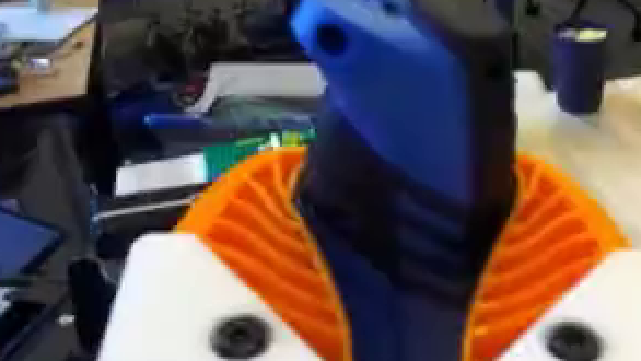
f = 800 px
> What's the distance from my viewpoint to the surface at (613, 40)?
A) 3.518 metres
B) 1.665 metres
A
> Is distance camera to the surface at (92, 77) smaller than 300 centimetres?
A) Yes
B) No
A
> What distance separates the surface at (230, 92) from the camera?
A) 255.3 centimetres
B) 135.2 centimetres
B
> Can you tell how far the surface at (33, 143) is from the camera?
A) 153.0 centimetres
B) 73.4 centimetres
A
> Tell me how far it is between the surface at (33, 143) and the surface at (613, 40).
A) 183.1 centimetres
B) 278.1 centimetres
B
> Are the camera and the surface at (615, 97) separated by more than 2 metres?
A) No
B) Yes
A
